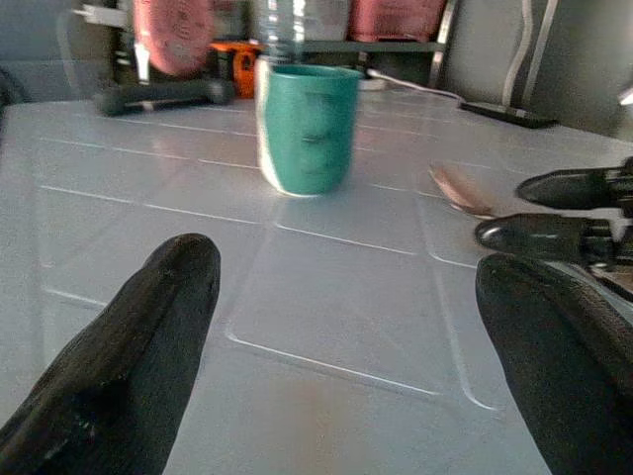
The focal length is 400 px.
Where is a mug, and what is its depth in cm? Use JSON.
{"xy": [307, 103], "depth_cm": 26.9}
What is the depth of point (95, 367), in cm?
5.7
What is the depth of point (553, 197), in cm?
24.4
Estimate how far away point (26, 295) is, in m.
0.204
